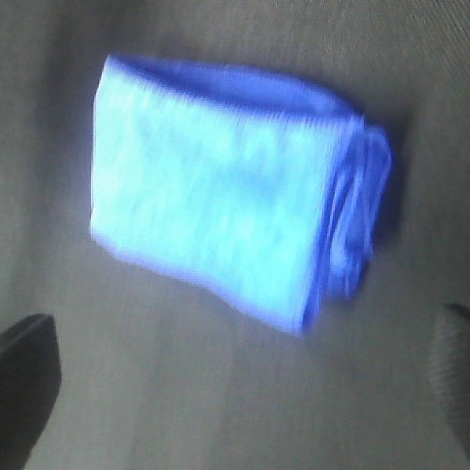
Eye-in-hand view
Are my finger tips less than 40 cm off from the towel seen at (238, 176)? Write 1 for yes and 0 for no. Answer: 1
